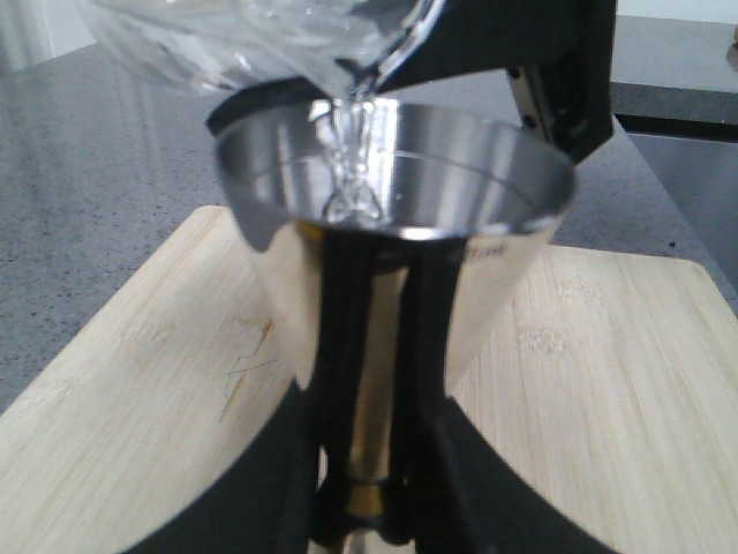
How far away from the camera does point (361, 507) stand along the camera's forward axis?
0.297 feet

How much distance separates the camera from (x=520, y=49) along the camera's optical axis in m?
0.115

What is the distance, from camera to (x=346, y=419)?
8.5 centimetres

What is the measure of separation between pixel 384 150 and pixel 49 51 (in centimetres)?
68.9

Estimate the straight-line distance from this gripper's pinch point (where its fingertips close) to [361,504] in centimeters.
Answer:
2.7

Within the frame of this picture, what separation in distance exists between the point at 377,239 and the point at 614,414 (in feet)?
0.577

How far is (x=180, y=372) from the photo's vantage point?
215 mm

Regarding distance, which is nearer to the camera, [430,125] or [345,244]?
[345,244]

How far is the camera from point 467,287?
7.5cm

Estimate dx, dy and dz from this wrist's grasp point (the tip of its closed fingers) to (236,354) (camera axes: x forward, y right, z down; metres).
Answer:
(0.108, -0.052, 0.007)

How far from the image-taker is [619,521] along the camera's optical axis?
0.171m

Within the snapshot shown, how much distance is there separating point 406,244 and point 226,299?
0.663ft

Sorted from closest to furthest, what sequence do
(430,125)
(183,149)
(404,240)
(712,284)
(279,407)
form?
(404,240), (279,407), (430,125), (712,284), (183,149)

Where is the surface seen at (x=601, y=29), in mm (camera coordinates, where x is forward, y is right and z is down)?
(131, 53, -51)

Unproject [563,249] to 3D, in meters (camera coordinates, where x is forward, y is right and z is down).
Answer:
(0.307, 0.104, -0.002)

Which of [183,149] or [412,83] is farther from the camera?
[183,149]

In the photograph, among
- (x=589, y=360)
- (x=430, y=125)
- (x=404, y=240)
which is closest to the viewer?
(x=404, y=240)

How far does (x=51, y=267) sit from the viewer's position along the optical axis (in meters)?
0.302

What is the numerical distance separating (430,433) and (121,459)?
132mm

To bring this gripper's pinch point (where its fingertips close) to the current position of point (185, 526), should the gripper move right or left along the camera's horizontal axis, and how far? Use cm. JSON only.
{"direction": "left", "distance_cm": 2.0}

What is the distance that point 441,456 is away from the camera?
8.2 cm

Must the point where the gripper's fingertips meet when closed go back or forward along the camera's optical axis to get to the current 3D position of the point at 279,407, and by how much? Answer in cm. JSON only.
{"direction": "back", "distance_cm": 2.0}

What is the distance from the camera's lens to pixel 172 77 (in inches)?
4.33

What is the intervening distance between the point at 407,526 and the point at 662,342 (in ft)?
0.704

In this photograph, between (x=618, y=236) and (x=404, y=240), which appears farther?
(x=618, y=236)

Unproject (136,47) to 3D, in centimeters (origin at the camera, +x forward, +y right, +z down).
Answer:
(10.8, -4.4, -3.9)

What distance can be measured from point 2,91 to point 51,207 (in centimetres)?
27.1
